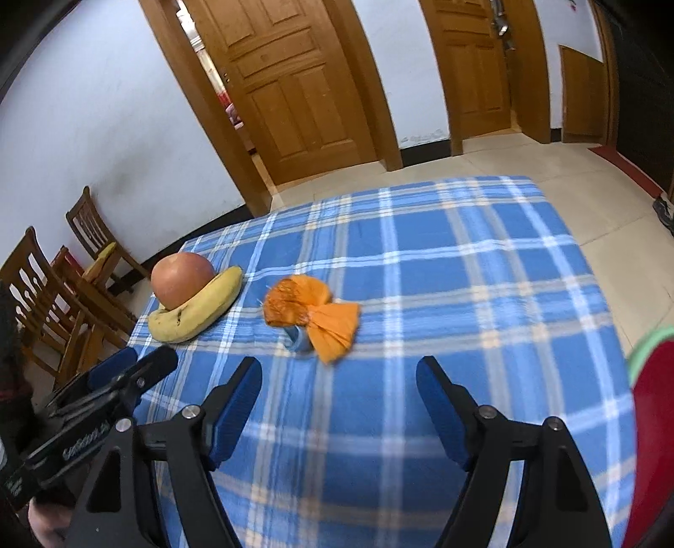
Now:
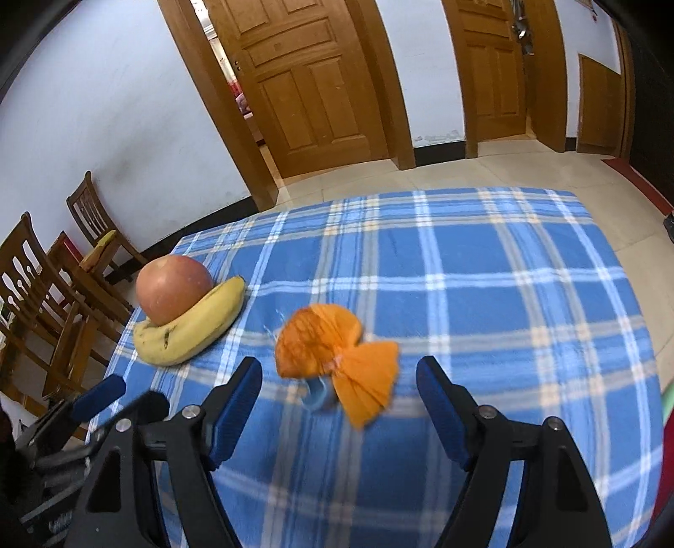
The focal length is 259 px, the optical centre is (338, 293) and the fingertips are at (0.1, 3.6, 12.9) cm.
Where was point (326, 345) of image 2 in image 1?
[301, 302]
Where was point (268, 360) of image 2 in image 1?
[261, 325]
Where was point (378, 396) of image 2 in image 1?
[342, 340]
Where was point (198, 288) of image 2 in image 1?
[204, 277]
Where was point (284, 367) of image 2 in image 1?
[269, 317]
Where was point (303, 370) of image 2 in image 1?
[283, 318]
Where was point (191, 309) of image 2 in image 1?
[199, 293]
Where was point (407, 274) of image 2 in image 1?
[370, 253]
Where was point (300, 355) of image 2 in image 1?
[281, 308]
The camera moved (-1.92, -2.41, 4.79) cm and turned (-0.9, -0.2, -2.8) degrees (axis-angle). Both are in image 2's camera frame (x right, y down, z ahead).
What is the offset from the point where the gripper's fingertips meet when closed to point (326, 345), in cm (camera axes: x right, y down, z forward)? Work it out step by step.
Match in image 1: (301, 302)
Lens distortion: small
Without the rotation = (301, 302) rotated by (0.9, 0.2, 2.8) degrees = (302, 296)
Parallax in y = 296 − 345 = -49 px
Pixels from centre = 296 − 293 = 3 px
Depth = (focal length × move down − pixels from centre × move ahead) ÷ parallax = (259 × (-2.41) − 3 × 4.79) ÷ (-49) = (-624.19 − 14.37) ÷ (-49) = -638.56 ÷ (-49) = 13.0 cm
Right of the camera = (x − centre x) × depth ÷ focal length = (326 − 338) × 13.0 ÷ 259 = -0.6 cm
Down from the camera = (y − centre y) × depth ÷ focal length = (345 − 293) × 13.0 ÷ 259 = 2.6 cm
Offset = (right, down, depth) − fingertips = (-0.6, 2.6, 13.0) − (0.1, 3.6, 12.9) = (-0.7, -1.0, 0.1) cm
Would the fingertips close on that exact spot? yes
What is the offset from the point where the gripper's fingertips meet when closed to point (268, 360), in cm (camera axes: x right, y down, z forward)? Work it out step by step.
Match in image 1: (261, 325)
Lens distortion: small
Without the rotation = (261, 325) rotated by (0.9, 0.2, 2.8) degrees = (261, 317)
Parallax in y = 317 − 360 = -43 px
Pixels from centre = 317 − 293 = 24 px
Depth = (focal length × move down − pixels from centre × move ahead) ÷ parallax = (259 × (-2.41) − 24 × 4.79) ÷ (-43) = (-624.19 − 114.96) ÷ (-43) = -739.15 ÷ (-43) = 17.2 cm
Right of the camera ≈ -4.9 cm
Down from the camera ≈ 4.7 cm
Offset = (right, down, depth) − fingertips = (-4.9, 4.7, 17.2) − (0.1, 3.6, 12.9) = (-5.0, 1.1, 4.3) cm
Would the fingertips close on that exact spot? no
